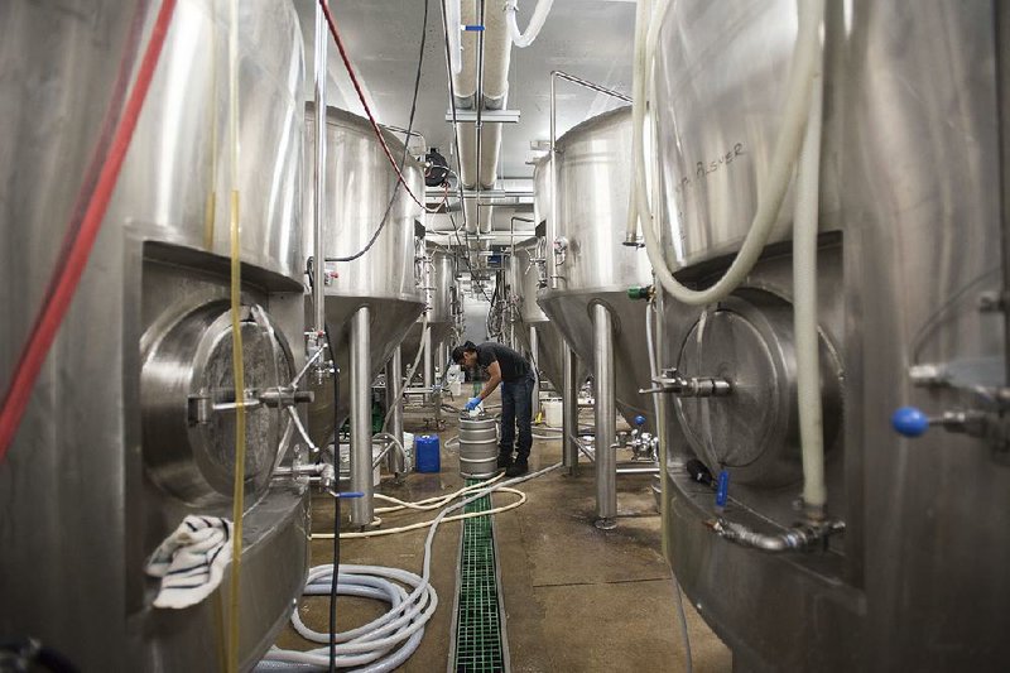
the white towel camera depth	5 feet
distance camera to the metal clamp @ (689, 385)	6 feet
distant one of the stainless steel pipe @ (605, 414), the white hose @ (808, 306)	The stainless steel pipe
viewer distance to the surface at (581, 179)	13 feet
